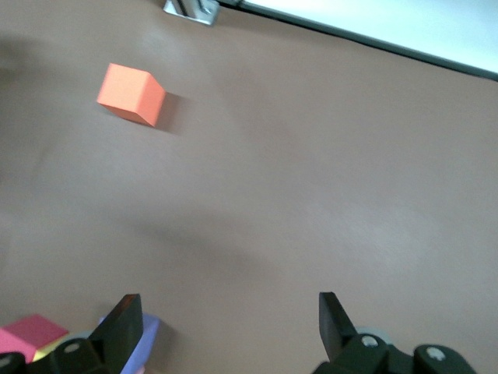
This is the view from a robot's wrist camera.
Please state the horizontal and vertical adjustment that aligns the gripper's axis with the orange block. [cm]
Move 15.3 cm left and 16.0 cm up.

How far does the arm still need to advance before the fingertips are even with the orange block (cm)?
27.1 cm more.

